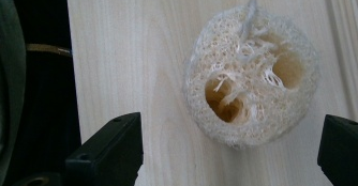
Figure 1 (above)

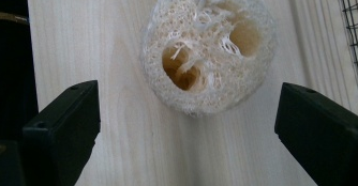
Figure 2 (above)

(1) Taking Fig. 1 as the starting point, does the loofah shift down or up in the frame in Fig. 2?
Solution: Up
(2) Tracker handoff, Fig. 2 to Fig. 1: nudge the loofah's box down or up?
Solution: Down
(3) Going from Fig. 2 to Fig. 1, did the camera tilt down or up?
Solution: Up
